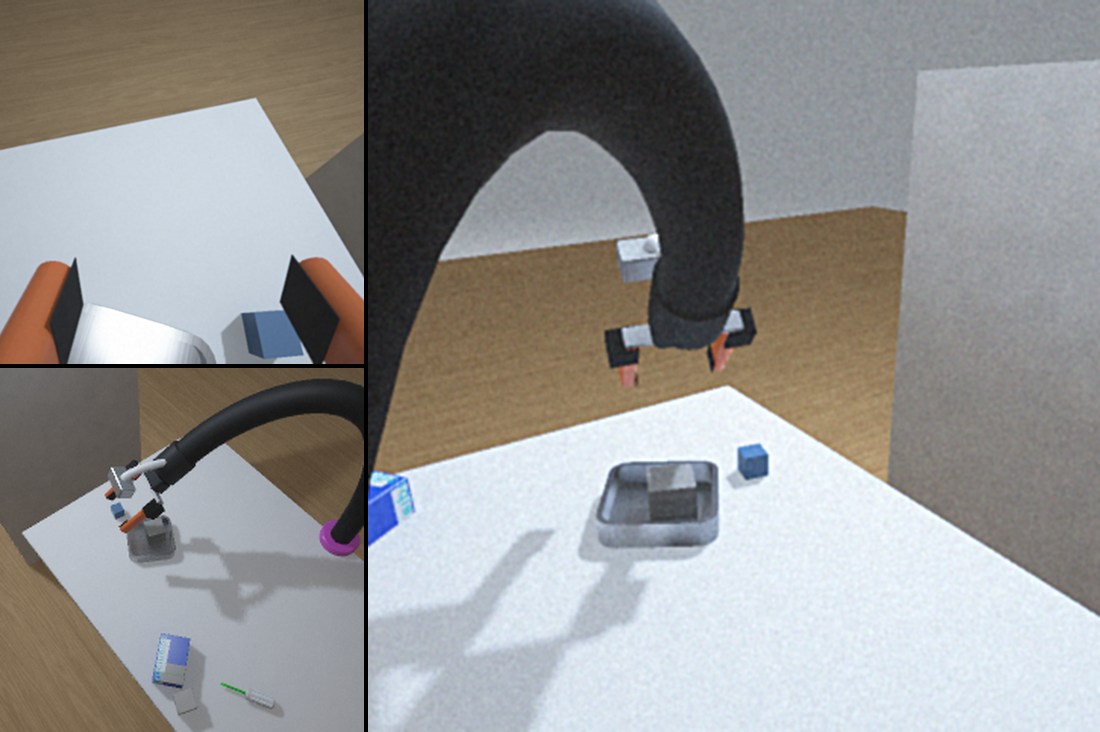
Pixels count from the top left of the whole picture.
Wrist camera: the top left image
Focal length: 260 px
Q1. Give the straight-line distance between the block at pixel [270, 334] and the tool tip.
A1. 111 millimetres

